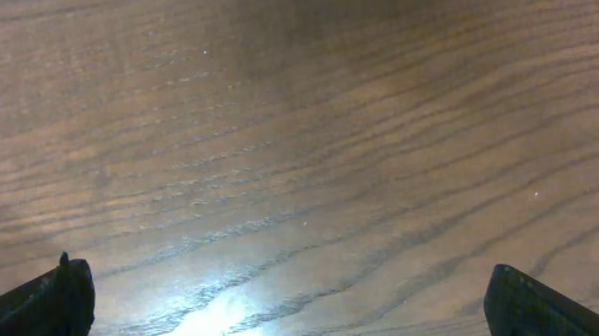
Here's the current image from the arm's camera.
The surface at (82,307) appears at a camera distance of 92 mm.
Of the surface at (529,324) and the surface at (309,248), the one nearer the lens is the surface at (529,324).
Between the surface at (104,277) and the surface at (505,320), the lens is nearest to the surface at (505,320).
Measured from the camera, the surface at (537,109) is 199 mm away.
Looking through the camera, the surface at (92,217) is about 211 mm away.
As the crow flies, the surface at (92,217) to the surface at (537,109) is 236 mm.
A straight line from the surface at (82,307) to the surface at (505,320) would be 96 mm long.
The real-world distance between the surface at (529,324) and the surface at (309,248) is approximately 133 mm.
